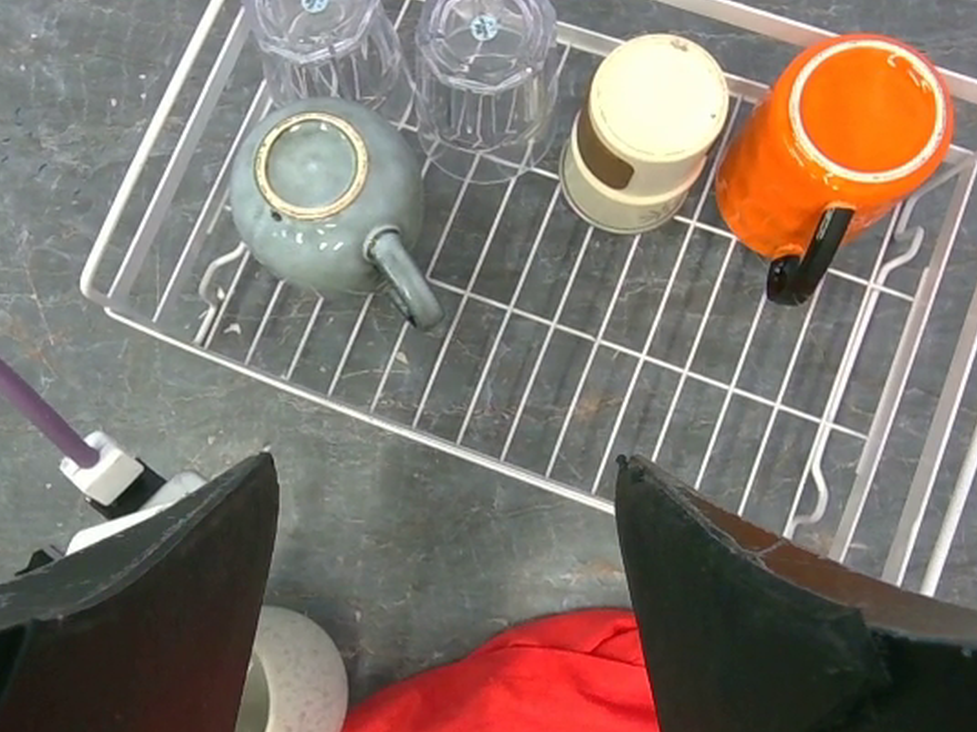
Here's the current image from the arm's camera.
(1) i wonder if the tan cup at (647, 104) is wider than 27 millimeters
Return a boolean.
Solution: True
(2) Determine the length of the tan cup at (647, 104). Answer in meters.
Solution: 0.106 meters.
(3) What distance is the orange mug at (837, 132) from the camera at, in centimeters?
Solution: 32.3 centimeters.
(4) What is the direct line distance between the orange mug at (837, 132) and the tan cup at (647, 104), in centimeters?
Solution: 8.7 centimeters.
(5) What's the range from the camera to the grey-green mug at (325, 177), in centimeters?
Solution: 33.1 centimeters.
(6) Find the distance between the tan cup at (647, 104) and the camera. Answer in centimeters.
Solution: 33.2 centimeters.
